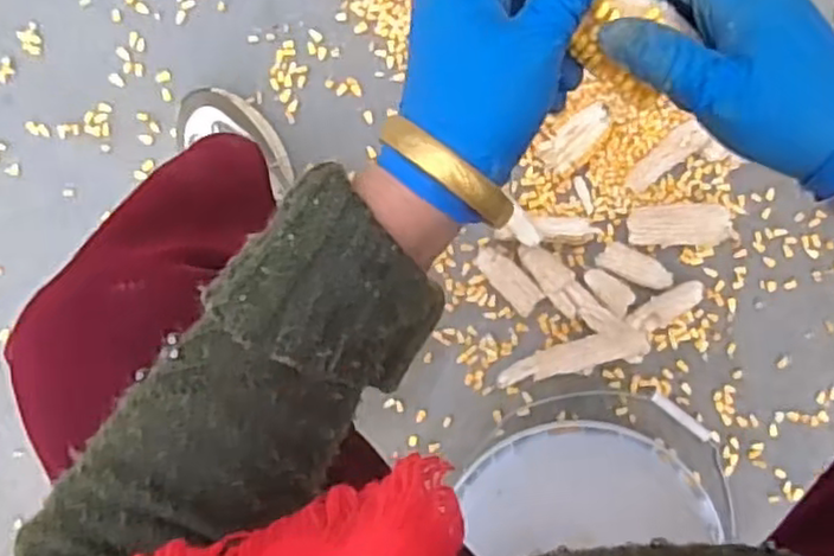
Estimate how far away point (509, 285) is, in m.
0.794
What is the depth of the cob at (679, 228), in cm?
79.9
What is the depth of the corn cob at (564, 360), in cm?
81.1
